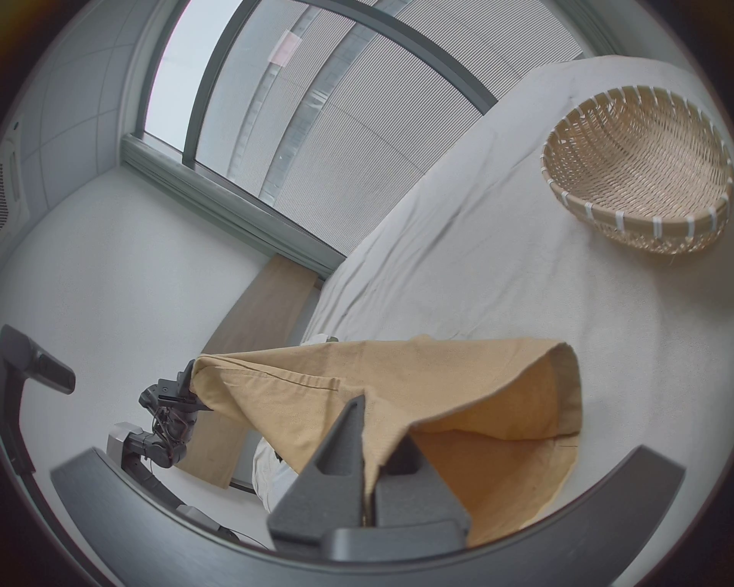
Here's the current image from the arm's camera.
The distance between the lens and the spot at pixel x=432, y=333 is 324 mm.
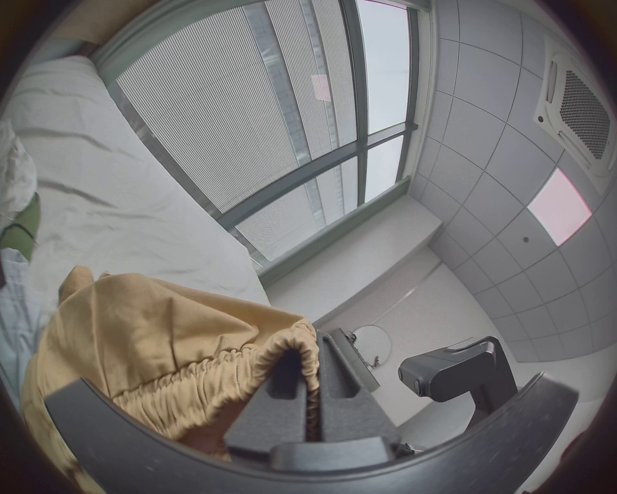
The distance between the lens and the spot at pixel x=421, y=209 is 2322 mm.
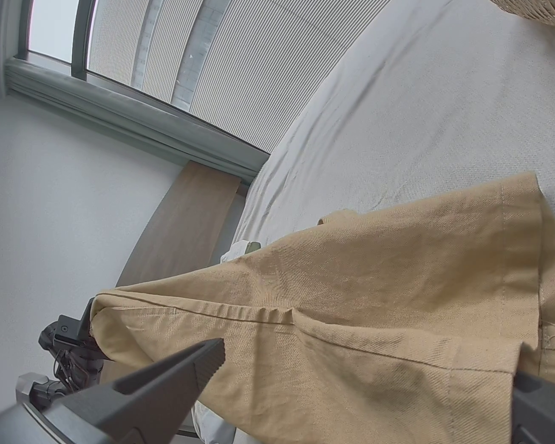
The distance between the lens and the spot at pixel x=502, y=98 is 105 mm.
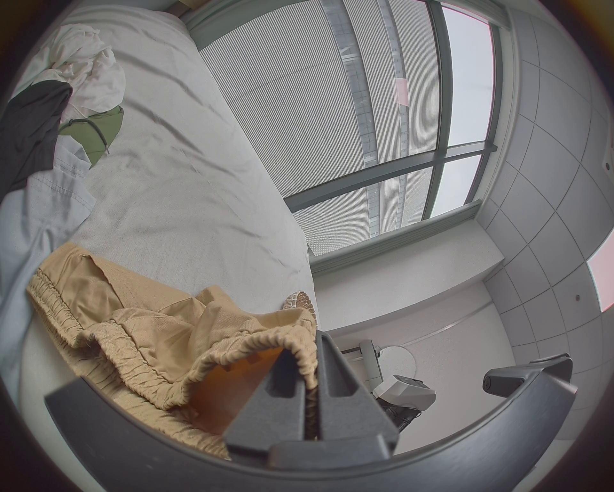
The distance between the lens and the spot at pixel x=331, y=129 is 1093 mm.
